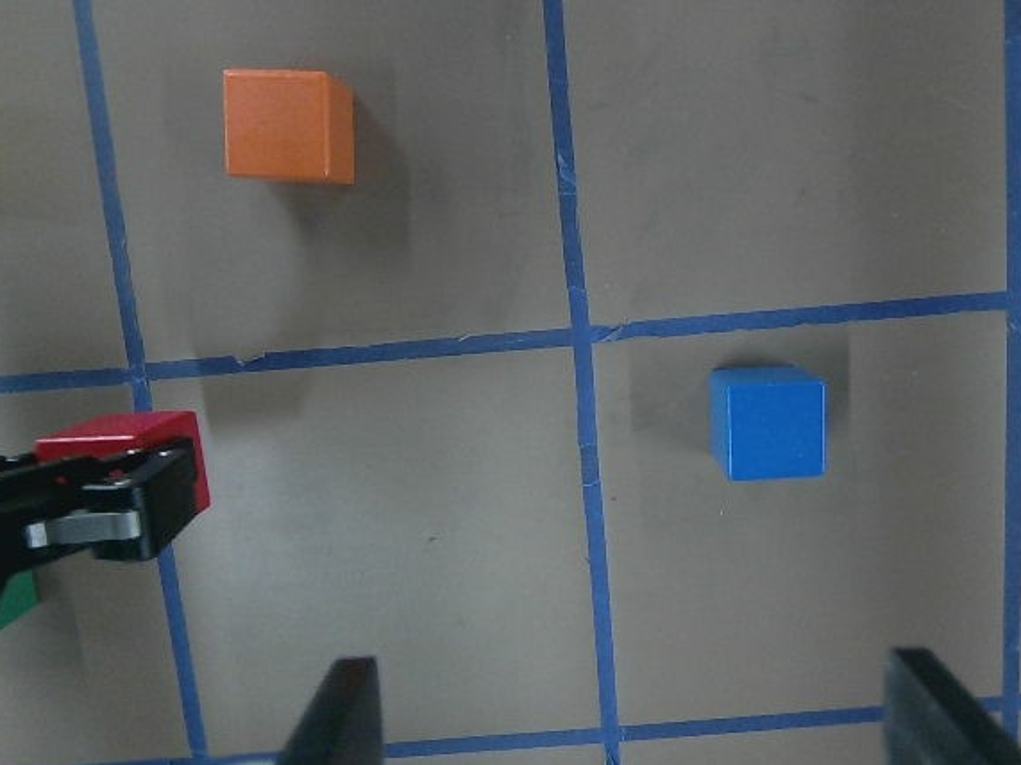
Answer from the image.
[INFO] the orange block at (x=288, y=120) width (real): 6.1 cm
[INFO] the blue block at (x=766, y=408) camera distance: 41.1 cm
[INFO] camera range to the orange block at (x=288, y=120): 39.1 cm
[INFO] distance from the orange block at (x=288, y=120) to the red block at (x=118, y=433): 16.1 cm
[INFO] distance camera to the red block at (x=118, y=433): 36.2 cm
